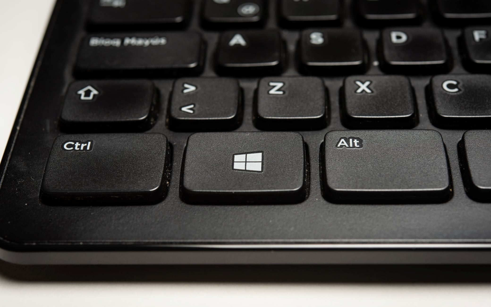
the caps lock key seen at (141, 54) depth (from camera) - 15 cm
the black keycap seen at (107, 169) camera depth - 13 cm
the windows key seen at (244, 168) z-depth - 13 cm
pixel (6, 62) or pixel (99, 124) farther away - pixel (6, 62)
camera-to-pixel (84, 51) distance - 16 cm
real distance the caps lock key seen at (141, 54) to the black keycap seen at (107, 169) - 3 cm
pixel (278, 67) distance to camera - 15 cm
